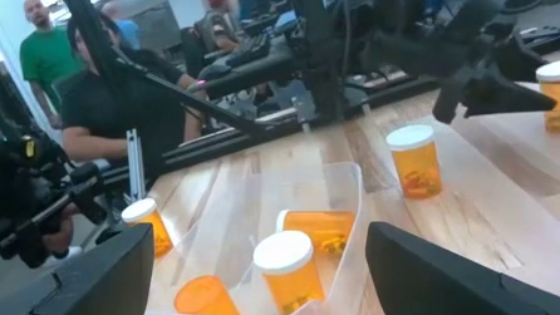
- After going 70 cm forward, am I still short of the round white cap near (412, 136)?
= no
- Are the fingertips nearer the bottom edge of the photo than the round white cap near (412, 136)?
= yes
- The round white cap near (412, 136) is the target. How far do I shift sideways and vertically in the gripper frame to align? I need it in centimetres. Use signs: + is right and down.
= 17.7, 5.6
